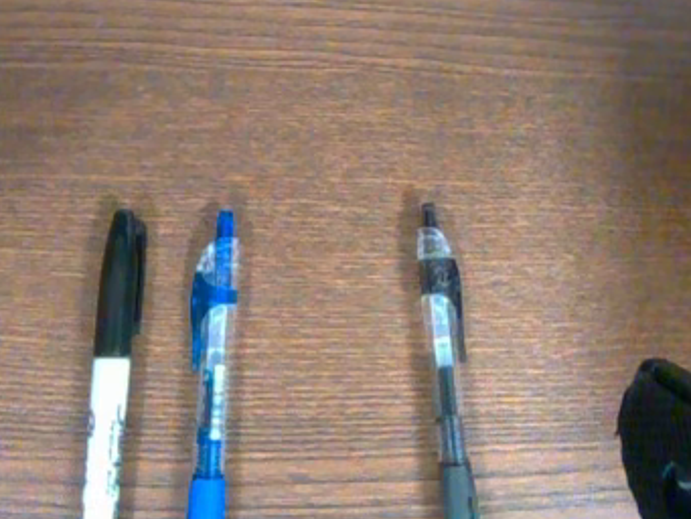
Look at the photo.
### If the picture were mirrored horizontally, on which side of the dark slim pen @ (442, 337) would the blue pen @ (207, 367) show up, left or right?
Right

### Gripper yanks the black-capped marker @ (116, 347) sideways, camera view: which way does it go, left or right?
Right

### In photo terms, if a rope tied to the black-capped marker @ (116, 347) is pulled rightwards, does the black-capped marker @ (116, 347) move toward the centre or away from the centre?
Toward the centre

### If the dark slim pen @ (442, 337) were knocked directly away from the blue pen @ (207, 367), would it slide toward the left or right edge of the picture?
Right

